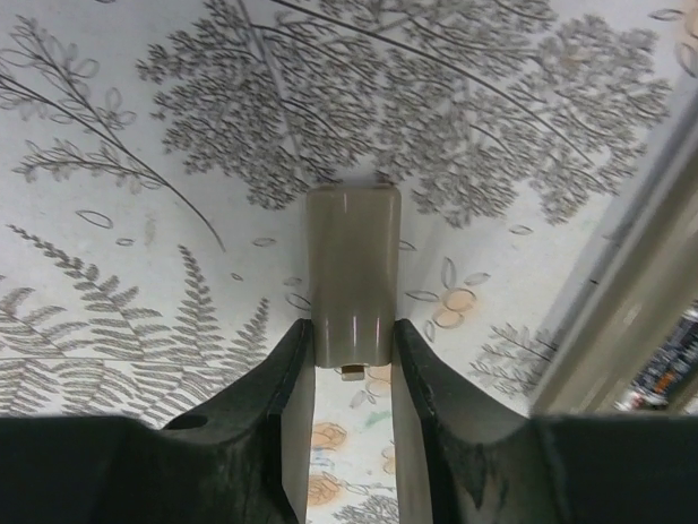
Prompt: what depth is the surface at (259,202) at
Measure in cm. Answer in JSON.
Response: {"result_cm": 12.7}

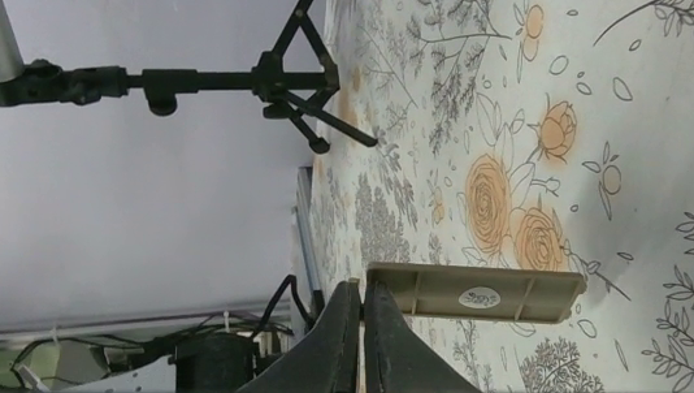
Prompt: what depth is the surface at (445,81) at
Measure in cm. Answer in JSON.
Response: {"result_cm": 26.0}

